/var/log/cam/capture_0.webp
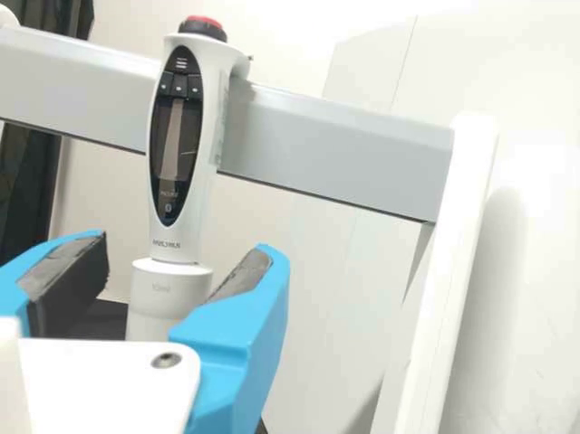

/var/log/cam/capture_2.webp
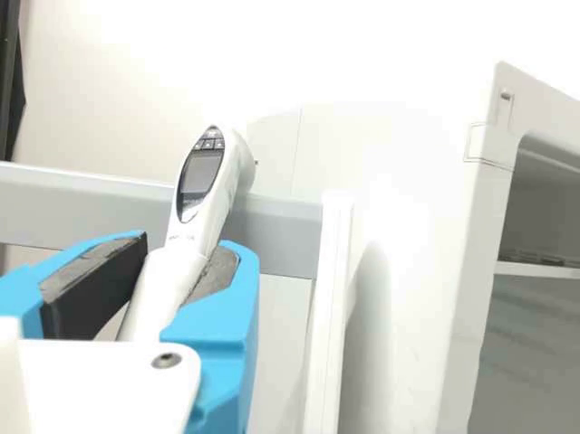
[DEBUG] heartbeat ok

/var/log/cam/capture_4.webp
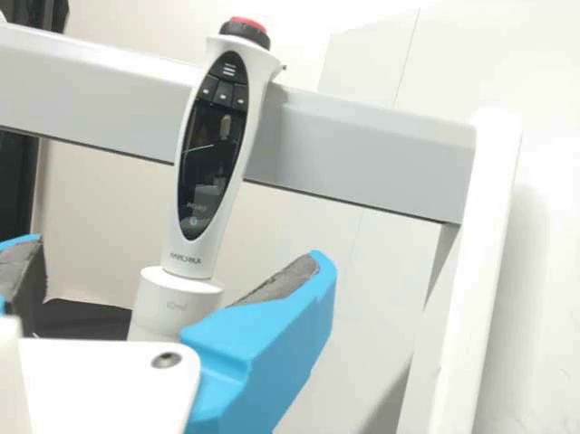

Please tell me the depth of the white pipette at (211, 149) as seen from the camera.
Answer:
163 millimeters.
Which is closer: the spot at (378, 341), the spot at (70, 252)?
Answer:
The spot at (378, 341).
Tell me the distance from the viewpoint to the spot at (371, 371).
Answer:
308 millimeters.
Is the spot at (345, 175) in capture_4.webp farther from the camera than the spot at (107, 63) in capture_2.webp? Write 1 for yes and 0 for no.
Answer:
0
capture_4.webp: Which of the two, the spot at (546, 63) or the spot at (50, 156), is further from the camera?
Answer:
The spot at (50, 156).
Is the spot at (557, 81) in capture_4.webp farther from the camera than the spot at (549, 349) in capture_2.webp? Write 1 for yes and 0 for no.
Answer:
0
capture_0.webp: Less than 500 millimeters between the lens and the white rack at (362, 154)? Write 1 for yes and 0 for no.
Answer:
1
